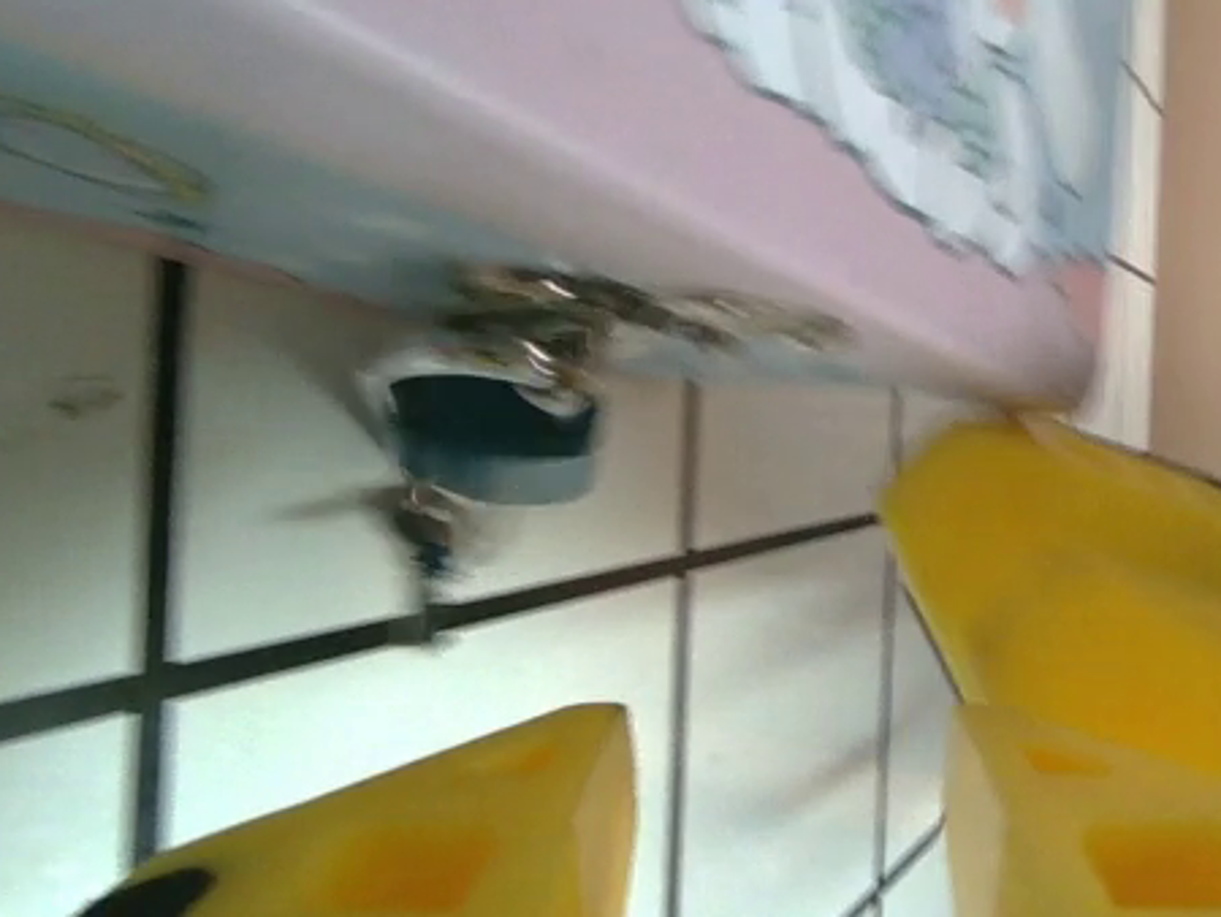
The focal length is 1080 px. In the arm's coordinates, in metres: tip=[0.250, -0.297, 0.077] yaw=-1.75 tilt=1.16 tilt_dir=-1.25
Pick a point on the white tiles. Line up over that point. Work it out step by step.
White tiles: pixel (20, 524)
Where the gripper would land: (282, 657)
Error right in the image ≈ -0.028 m
Error up in the image ≈ 0.019 m
Image right, in the arm's axes = (cos(yaw), sin(yaw)) = (cos(-1.75), sin(-1.75)) = (-0.178, -0.984)
Image up, in the arm's axes = (-sin(yaw), cos(yaw)) = (0.984, -0.178)
Move = error right * image right + error up * image up = -0.028 * (-0.178, -0.984) + 0.019 * (0.984, -0.178) = (0.024, 0.024) m
New position = tip + move = (0.250, -0.297) + (0.024, 0.024) = (0.274, -0.273) m
Distance to move = sqrt(0.024^2 + 0.024^2) = 0.034 m
Already lined up (within 0.02 m)? 0.034 >= 0.02, so no
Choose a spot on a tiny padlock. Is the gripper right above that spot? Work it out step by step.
Tiny padlock: pixel (487, 419)
Where the gripper would land: (282, 657)
Error right in the image ≈ 0.014 m
Error up in the image ≈ 0.027 m
Image right, in the arm's axes = (cos(yaw), sin(yaw)) = (cos(-1.75), sin(-1.75)) = (-0.178, -0.984)
Image up, in the arm's axes = (-sin(yaw), cos(yaw)) = (0.984, -0.178)
Move = error right * image right + error up * image up = 0.014 * (-0.178, -0.984) + 0.027 * (0.984, -0.178) = (0.024, -0.019) m
New position = tip + move = (0.250, -0.297) + (0.024, -0.019) = (0.274, -0.316) m
Distance to move = sqrt(0.024^2 + (-0.019)^2) = 0.031 m
Lined up (within 0.02 m)? 0.031 >= 0.02, so no
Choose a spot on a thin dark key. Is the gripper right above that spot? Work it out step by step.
Thin dark key: pixel (421, 511)
Where the gripper would land: (282, 657)
Error right in the image ≈ 0.020 m
Error up in the image ≈ 0.014 m
Image right, in the arm's axes = (cos(yaw), sin(yaw)) = (cos(-1.75), sin(-1.75)) = (-0.178, -0.984)
Image up, in the arm's axes = (-sin(yaw), cos(yaw)) = (0.984, -0.178)
Move = error right * image right + error up * image up = 0.020 * (-0.178, -0.984) + 0.014 * (0.984, -0.178) = (0.010, -0.022) m
New position = tip + move = (0.250, -0.297) + (0.010, -0.022) = (0.260, -0.319) m
Distance to move = sqrt(0.010^2 + (-0.022)^2) = 0.024 m
Lined up (within 0.02 m)? 0.024 >= 0.02, so no
